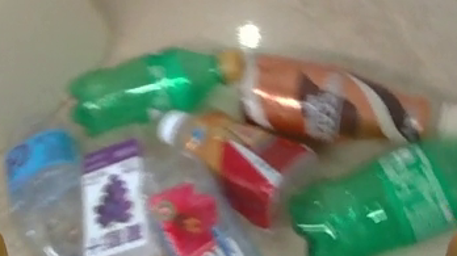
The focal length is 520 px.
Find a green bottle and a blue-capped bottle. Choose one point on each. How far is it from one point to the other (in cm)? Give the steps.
Green bottle: at (422, 188), depth: about 31.6 cm
Blue-capped bottle: at (45, 162), depth: about 44.2 cm
Difference across the image: about 27.4 cm
Depth difference = 44.2 - 31.6 = 12.6 cm
Straight-line distance = sqrt(difference across the image^2 + depth difference^2) = sqrt(27.4^2 + 12.6^2) = 30.2 cm
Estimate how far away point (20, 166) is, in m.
0.45
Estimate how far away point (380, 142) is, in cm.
37.9
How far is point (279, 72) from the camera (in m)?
0.39
